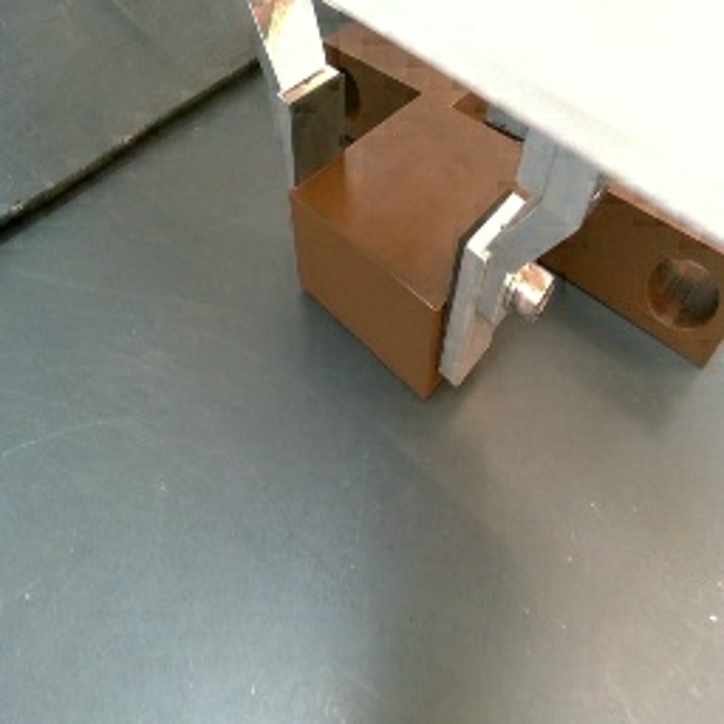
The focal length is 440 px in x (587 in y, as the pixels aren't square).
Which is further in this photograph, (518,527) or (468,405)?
(468,405)

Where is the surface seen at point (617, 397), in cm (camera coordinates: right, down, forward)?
(8.4, 0.8, 13.9)

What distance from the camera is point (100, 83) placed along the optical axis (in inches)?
8.10

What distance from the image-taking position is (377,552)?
0.382ft

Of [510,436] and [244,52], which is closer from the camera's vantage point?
[510,436]

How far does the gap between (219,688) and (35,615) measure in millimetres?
51

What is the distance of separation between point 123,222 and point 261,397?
10.2cm

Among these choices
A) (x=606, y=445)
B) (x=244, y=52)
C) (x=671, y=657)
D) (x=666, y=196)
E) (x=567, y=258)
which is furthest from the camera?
(x=244, y=52)

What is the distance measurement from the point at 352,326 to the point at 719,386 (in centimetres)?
12.0

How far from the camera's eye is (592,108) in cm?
6.2

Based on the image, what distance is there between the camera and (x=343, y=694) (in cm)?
10.0

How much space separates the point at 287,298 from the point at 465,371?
6.8 centimetres

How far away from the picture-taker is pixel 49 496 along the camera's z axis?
0.416ft

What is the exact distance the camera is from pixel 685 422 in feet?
0.440

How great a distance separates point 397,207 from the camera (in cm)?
15.1

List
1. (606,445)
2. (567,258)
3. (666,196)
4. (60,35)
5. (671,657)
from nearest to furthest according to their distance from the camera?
(666,196), (671,657), (606,445), (567,258), (60,35)

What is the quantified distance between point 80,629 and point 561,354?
152 mm

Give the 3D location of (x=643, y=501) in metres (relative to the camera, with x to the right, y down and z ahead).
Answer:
(0.080, 0.028, 0.122)

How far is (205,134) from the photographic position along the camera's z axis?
227 millimetres

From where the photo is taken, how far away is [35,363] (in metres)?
0.152

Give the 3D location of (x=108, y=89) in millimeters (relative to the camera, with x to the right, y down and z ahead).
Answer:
(-116, -98, 208)

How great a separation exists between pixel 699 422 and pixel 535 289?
0.069 m

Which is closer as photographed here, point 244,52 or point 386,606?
point 386,606
